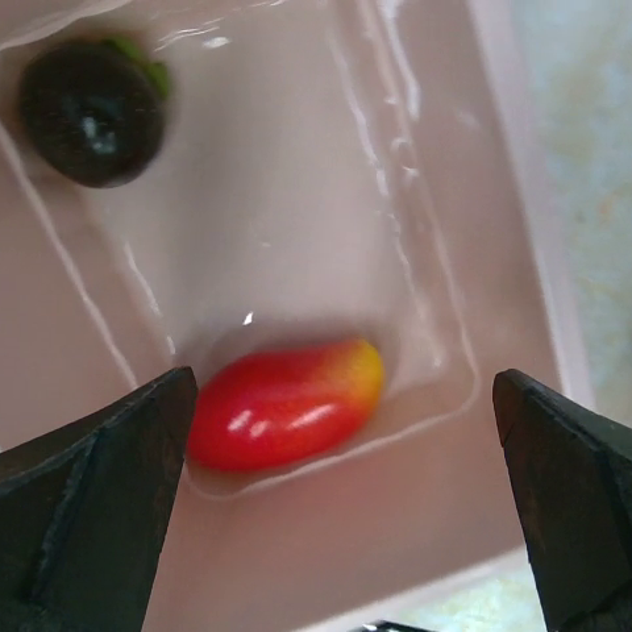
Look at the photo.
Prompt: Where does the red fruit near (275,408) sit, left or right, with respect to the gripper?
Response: Left

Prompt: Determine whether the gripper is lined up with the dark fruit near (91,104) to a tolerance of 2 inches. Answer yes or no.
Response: No

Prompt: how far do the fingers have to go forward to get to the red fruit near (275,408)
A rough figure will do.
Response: 0.06 metres

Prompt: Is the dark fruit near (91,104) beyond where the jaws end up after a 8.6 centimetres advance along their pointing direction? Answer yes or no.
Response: Yes

